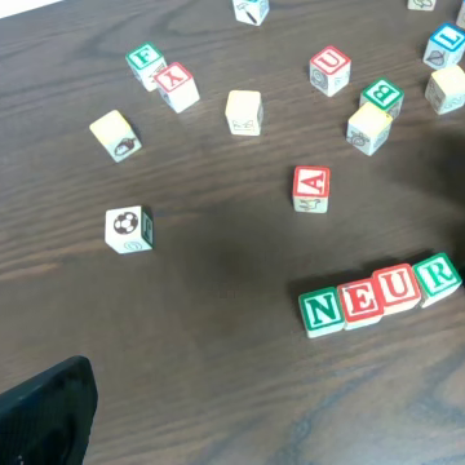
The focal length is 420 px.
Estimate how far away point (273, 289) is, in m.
0.35
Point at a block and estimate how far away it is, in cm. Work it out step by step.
Pixel: (330, 66)
Edge pixels: (314, 86), (344, 56)
Span in the image = √((344 - 314)² + (86 - 56)²) = 42 px
Real span ≈ 4.1 cm
Distance = focal length · real span / span in the image = 420 · 4.1 / 42 = 41.0 cm
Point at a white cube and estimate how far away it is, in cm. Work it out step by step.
Pixel: (447, 40)
Edge pixels: (430, 41), (461, 55)
Span in the image = √((461 - 430)² + (55 - 41)²) = 34 px
Real span ≈ 3.4 cm
Distance = focal length · real span / span in the image = 420 · 3.4 / 34 = 42.0 cm
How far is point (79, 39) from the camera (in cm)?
47.7
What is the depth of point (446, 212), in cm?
37.4
